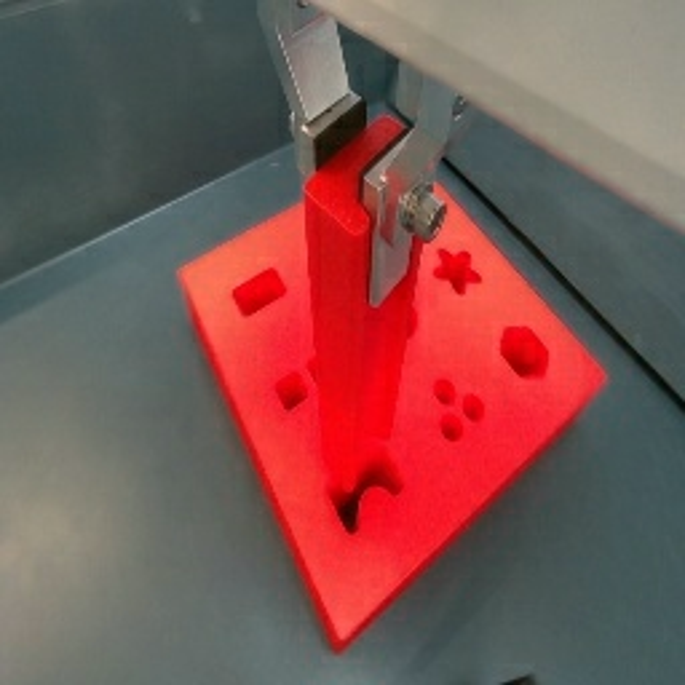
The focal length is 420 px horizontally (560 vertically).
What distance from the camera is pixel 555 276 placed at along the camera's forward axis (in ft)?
1.304

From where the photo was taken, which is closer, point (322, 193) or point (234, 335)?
point (322, 193)

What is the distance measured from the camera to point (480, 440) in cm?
26.4

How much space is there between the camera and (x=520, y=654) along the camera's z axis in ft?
0.837

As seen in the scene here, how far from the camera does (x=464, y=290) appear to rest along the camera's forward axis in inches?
12.80

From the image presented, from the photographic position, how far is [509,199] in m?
0.421

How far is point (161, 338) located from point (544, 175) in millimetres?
371

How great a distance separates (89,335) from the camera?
0.347 m

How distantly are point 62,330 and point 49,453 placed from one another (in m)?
0.087

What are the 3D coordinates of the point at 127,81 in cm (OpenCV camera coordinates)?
(-18.1, -17.0, 36.0)

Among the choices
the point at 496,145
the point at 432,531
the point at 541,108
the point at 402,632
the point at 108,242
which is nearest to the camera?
the point at 541,108

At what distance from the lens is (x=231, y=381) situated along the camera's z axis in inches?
10.86

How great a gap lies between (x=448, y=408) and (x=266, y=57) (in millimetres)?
321

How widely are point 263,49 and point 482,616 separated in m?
0.416

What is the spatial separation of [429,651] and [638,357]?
0.872ft

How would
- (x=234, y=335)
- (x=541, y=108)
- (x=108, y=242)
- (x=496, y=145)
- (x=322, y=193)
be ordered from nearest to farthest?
(x=541, y=108), (x=322, y=193), (x=234, y=335), (x=108, y=242), (x=496, y=145)

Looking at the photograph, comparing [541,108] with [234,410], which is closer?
[541,108]

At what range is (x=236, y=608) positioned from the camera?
26.0 cm

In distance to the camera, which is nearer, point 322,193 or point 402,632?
point 322,193

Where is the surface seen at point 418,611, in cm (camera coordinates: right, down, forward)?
(5.3, 12.9, 26.4)

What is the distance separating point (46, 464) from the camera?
0.296m

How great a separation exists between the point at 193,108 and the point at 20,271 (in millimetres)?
194

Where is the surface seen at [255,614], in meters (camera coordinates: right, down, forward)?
(-0.049, 0.127, 0.259)
